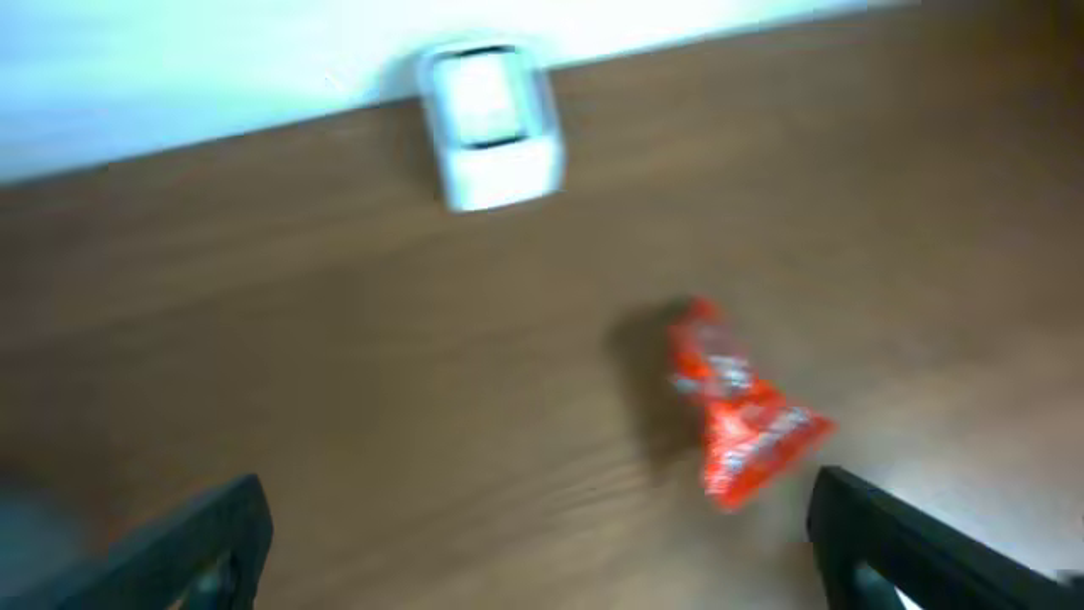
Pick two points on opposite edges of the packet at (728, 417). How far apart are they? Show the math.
Real size: about 12.8 cm
Edge pixels: (669, 359), (783, 472)
Apparent size = sqrt((783 - 669)^2 + (472 - 359)^2) = 161 px
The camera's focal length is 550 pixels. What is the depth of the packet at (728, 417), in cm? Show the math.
Depth = focal length * real size / apparent size = 550 * 12.8 / 161 = 43.7 cm
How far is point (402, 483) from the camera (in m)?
0.430
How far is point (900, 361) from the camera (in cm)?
51.4
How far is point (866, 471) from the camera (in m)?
0.476
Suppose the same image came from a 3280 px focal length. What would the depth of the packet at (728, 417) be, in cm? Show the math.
Depth = focal length * real size / apparent size = 3280 * 12.8 / 161 = 260.8 cm
